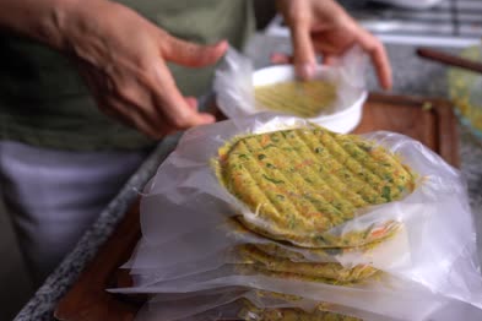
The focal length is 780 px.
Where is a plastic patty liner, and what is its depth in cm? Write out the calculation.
Location: (214, 239)
Edges: (142, 202), (474, 232)
Apparent span = √((474 − 142)² + (232 − 202)²) = 333 px
Real span ≈ 18.4 cm
Depth = focal length × real span ÷ apparent span = 780 × 18.4 ÷ 333 = 43.1 cm
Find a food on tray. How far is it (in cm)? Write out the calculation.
Location: (313, 184)
Edges: (217, 172), (406, 194)
Apparent span = √((406 − 217)² + (194 − 172)²) = 190 px
Real span ≈ 10.6 cm
Depth = focal length × real span ÷ apparent span = 780 × 10.6 ÷ 190 = 43.5 cm
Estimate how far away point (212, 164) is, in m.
0.444
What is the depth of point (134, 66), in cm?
52.2
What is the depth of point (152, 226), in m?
0.440
